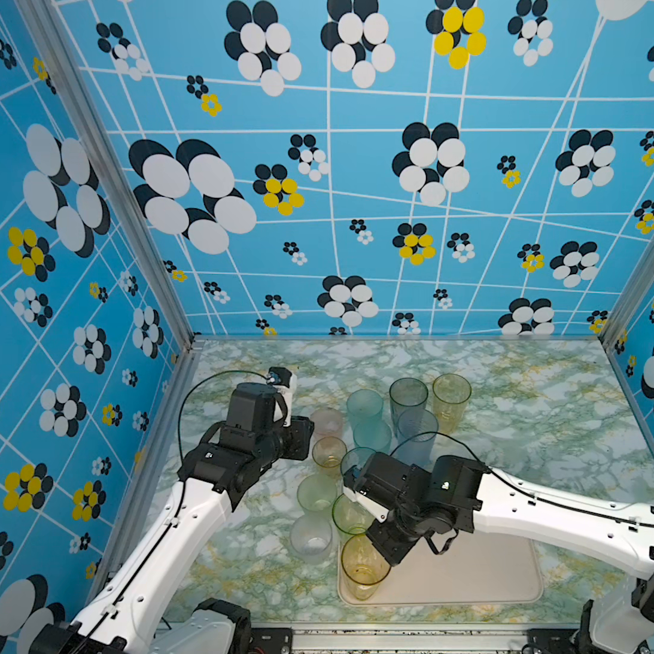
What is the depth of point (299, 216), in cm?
99.0
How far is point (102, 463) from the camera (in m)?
0.903
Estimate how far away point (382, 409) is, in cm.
94.7
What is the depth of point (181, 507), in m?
0.496
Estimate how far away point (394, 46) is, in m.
0.757
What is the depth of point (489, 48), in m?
0.759
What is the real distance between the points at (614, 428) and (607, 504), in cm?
66.7
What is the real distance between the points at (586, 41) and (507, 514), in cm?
80.2
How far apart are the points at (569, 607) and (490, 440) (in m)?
0.363
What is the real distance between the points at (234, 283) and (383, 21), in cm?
65.2
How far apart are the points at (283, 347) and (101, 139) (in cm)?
59.7
